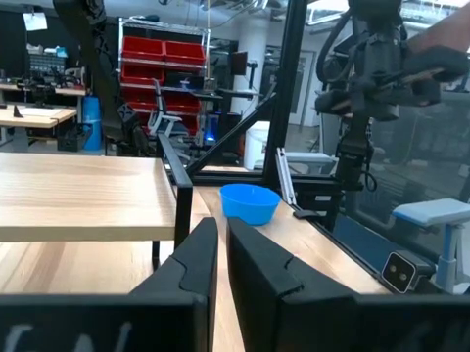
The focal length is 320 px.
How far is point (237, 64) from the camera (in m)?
3.560
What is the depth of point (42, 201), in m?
0.252
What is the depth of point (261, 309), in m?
0.070
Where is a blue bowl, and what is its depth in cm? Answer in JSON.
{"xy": [252, 195], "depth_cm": 71.8}
